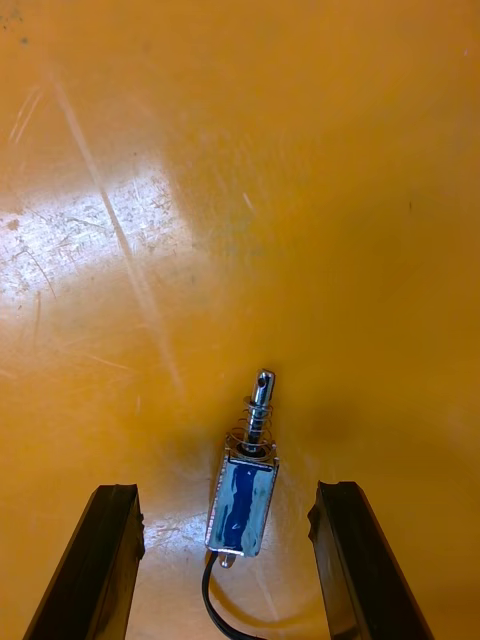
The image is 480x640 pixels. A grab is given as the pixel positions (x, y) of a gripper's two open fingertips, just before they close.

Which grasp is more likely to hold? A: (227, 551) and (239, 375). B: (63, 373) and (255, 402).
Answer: A

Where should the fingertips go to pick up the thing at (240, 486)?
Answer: [[183, 449], [309, 474]]

